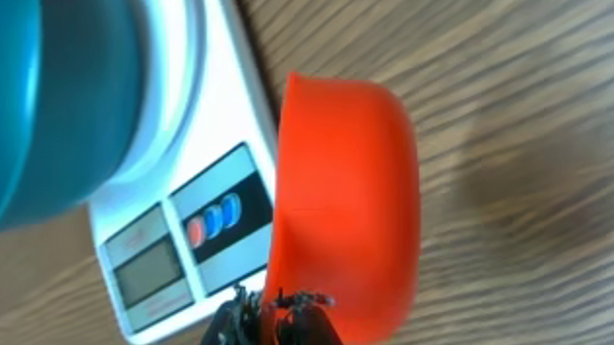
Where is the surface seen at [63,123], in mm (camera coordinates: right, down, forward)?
(-106, -21, 272)

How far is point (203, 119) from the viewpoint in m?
0.31

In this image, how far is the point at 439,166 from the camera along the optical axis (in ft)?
0.81

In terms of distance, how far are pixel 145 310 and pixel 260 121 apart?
0.13 metres

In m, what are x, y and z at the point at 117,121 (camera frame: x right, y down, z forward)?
(-0.091, -0.025, 0.301)

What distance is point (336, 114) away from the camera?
134mm

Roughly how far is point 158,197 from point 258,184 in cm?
7.4

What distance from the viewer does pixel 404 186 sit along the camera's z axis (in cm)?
13.4

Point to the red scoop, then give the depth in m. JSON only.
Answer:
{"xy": [351, 209], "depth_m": 0.126}

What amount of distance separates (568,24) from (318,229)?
136 mm

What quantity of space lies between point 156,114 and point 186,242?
2.62 inches

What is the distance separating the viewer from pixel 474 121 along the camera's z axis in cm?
23.6

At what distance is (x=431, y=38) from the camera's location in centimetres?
24.8

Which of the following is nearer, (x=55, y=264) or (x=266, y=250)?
(x=266, y=250)

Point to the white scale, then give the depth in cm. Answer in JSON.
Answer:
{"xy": [182, 215], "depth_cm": 32.3}

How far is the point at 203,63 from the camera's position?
306 mm

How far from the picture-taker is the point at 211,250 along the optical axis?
0.31m

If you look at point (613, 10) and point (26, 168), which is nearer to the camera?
point (613, 10)
